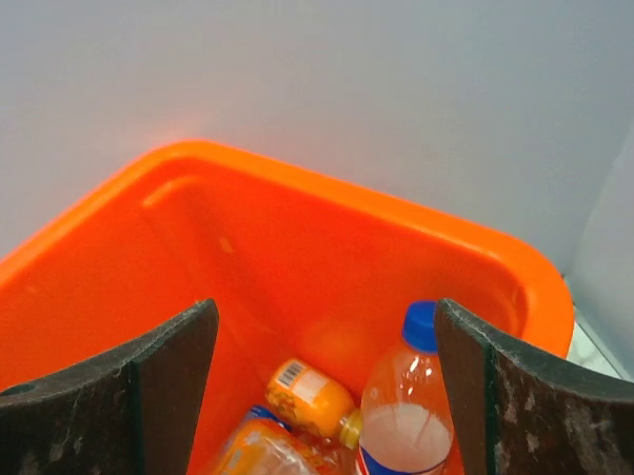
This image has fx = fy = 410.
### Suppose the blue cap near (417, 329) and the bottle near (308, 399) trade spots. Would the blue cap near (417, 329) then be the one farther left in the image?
yes

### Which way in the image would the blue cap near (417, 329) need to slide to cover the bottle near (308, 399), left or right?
left

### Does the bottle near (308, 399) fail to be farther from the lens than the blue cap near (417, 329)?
no

